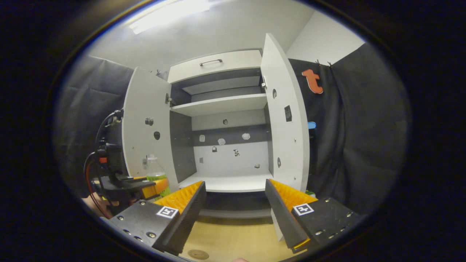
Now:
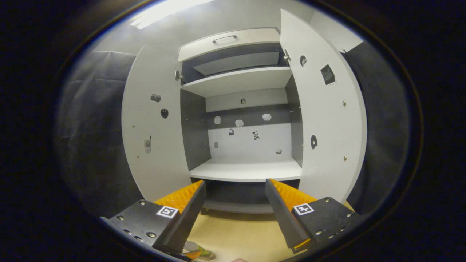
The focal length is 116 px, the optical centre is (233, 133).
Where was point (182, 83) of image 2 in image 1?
[171, 106]
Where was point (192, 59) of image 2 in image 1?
[180, 82]
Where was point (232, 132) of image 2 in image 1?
[215, 149]
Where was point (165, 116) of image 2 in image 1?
[157, 138]
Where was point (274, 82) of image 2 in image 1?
[253, 105]
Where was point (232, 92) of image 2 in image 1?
[216, 113]
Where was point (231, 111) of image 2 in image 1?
[214, 130]
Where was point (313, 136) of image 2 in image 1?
[278, 158]
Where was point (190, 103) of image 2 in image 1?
[178, 122]
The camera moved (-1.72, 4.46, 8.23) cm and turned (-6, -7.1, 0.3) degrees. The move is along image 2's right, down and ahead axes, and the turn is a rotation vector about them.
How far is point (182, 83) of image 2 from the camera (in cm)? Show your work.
In image 1: (171, 106)
Lens distortion: too large to triangulate
Depth by eye: about 45.3 cm
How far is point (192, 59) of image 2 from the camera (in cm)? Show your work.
In image 1: (180, 82)
Lens distortion: too large to triangulate
Depth by eye: about 43.6 cm
